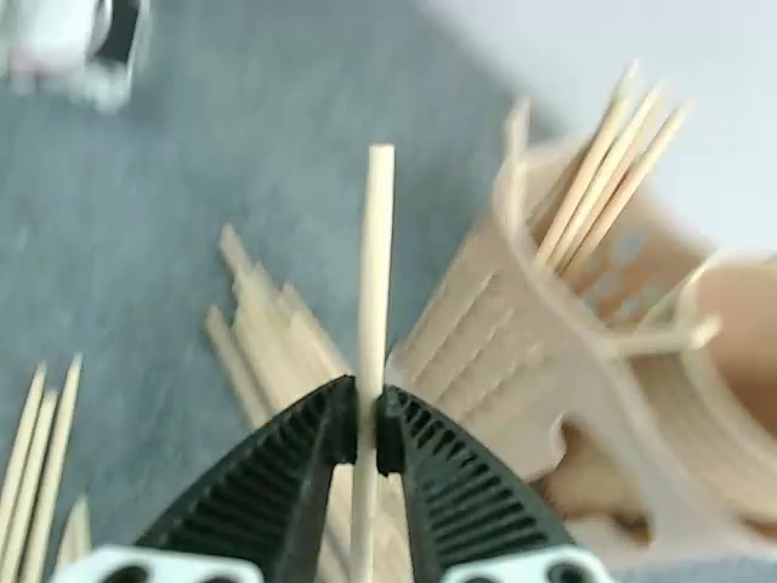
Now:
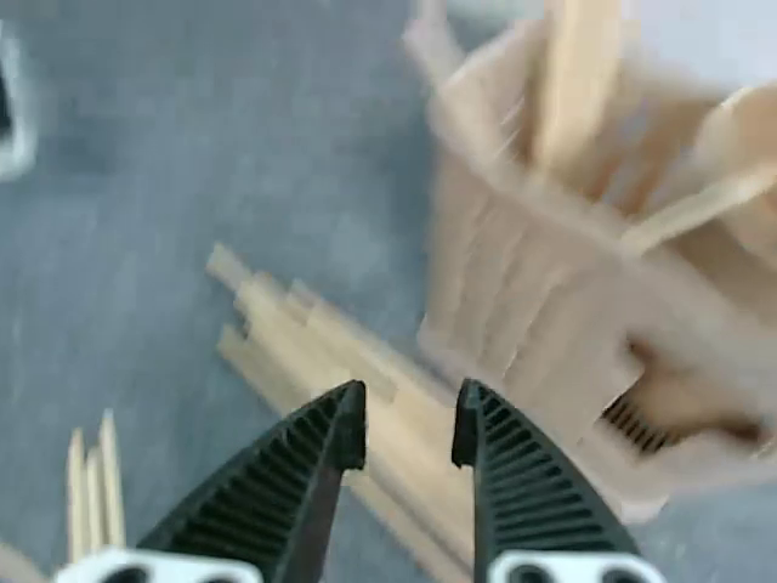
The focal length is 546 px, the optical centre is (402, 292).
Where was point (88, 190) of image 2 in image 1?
[124, 142]
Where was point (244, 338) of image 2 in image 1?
[230, 323]
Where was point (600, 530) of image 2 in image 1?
on the gripper
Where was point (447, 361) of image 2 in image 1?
hidden
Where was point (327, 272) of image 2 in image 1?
[321, 288]
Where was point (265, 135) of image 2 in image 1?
[299, 150]
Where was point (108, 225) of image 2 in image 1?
[135, 180]
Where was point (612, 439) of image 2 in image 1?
hidden
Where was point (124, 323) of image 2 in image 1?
[124, 273]
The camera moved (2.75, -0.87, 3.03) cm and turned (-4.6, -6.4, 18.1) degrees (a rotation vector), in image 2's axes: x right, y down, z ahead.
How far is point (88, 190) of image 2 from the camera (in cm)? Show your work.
Match in image 1: (124, 142)
Lens distortion: small
With the camera's turn undone = (124, 142) rotated by (4.6, 6.4, -18.1) degrees = (154, 186)
Shift in x = 154 - 88 = 66 px
Pixels from centre = 154 - 402 = -248 px
Depth = (focal length * move right - pixels from centre * move ahead) / shift = (546 * 2.75 - (-248) * 3.03) / 66 = (1501.5 - (-751.44)) / 66 = 2252.94 / 66 = 34.1 cm
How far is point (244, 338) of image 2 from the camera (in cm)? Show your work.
Match in image 1: (230, 323)
Lens distortion: small
With the camera's turn undone = (230, 323) rotated by (4.6, 6.4, -18.1) degrees = (305, 320)
Shift in x = 305 - 244 = 61 px
Pixels from centre = 305 - 402 = -97 px
Depth = (focal length * move right - pixels from centre * move ahead) / shift = (546 * 2.75 - (-97) * 3.03) / 61 = (1501.5 - (-293.91)) / 61 = 1795.41 / 61 = 29.4 cm
